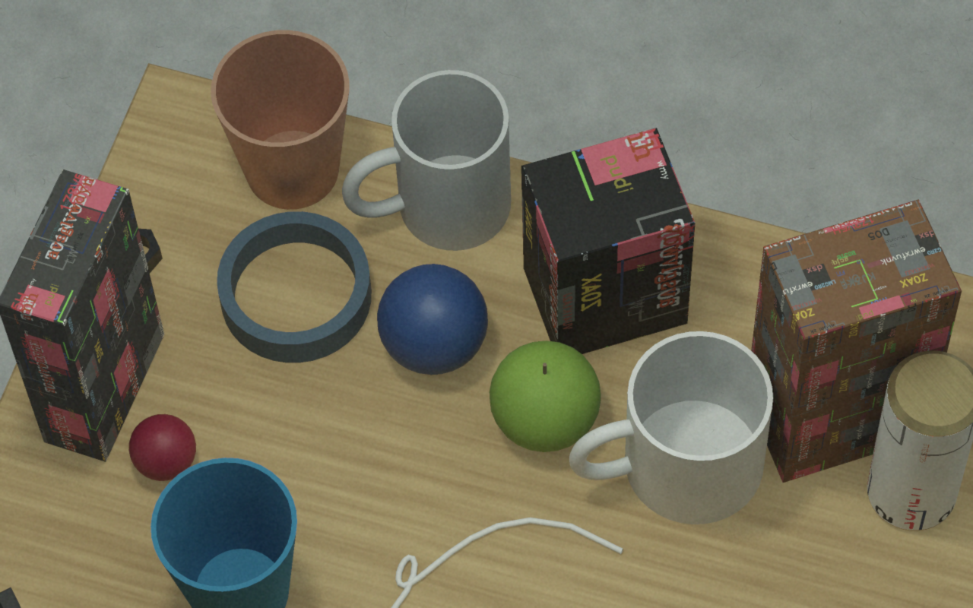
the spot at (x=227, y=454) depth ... 1.79 meters
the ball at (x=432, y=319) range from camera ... 1.76 meters
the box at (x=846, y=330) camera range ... 1.62 meters
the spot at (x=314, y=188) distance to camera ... 1.86 meters
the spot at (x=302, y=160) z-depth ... 1.81 meters
